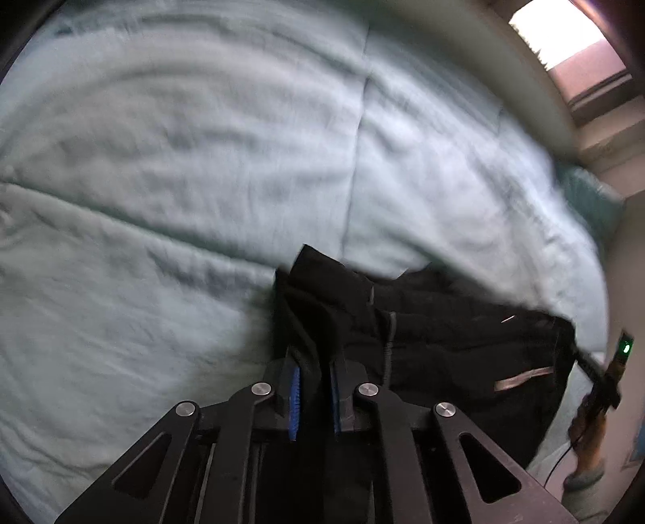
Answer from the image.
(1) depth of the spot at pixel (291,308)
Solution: The spot at pixel (291,308) sits about 0.138 m away.
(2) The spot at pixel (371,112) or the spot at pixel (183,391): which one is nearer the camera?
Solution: The spot at pixel (183,391) is closer to the camera.
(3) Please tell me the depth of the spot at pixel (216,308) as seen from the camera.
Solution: That's 0.161 m.
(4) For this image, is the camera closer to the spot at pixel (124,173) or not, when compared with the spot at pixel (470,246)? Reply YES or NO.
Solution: YES.
